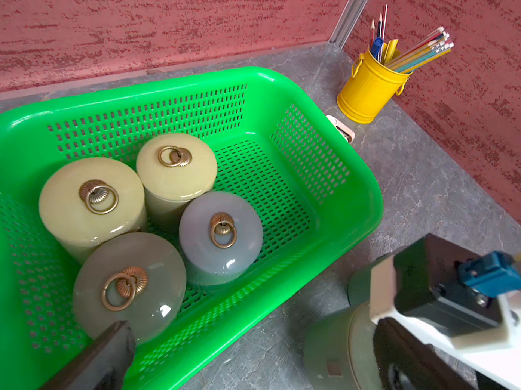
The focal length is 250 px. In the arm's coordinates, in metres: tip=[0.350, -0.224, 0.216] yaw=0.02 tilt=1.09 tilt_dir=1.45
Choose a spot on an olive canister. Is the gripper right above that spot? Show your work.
Olive canister: at (93, 192)
Where the gripper would land: (214, 351)
Offset right in the image ~ -0.112 m
Offset up in the image ~ 0.105 m
Image right, in the arm's axes = (cos(yaw), sin(yaw)) = (cos(0.02), sin(0.02)) = (1.000, 0.020)
Image up, in the arm's axes = (-sin(yaw), cos(yaw)) = (-0.020, 1.000)
Move = offset right * image right + offset up * image up = -0.112 * (1.000, 0.020) + 0.105 * (-0.020, 1.000) = (-0.114, 0.103) m
Target = tip + move = (0.350, -0.224) + (-0.114, 0.103) = (0.236, -0.121) m
Length of the move = sqrt((-0.114)**2 + 0.103**2) = 0.154 m
Lined up (within 0.02 m)? 0.154 >= 0.02, so no
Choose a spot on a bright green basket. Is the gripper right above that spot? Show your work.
Bright green basket: at (287, 161)
Where the gripper would land: (214, 351)
Offset right in the image ~ 0.108 m
Offset up in the image ~ 0.254 m
Image right, in the arm's axes = (cos(yaw), sin(yaw)) = (cos(0.02), sin(0.02)) = (1.000, 0.020)
Image up, in the arm's axes = (-sin(yaw), cos(yaw)) = (-0.020, 1.000)
Move = offset right * image right + offset up * image up = 0.108 * (1.000, 0.020) + 0.254 * (-0.020, 1.000) = (0.103, 0.256) m
Target = tip + move = (0.350, -0.224) + (0.103, 0.256) = (0.453, 0.032) m
Length of the move = sqrt(0.103**2 + 0.256**2) = 0.276 m
Lined up (within 0.02 m)? 0.276 >= 0.02, so no
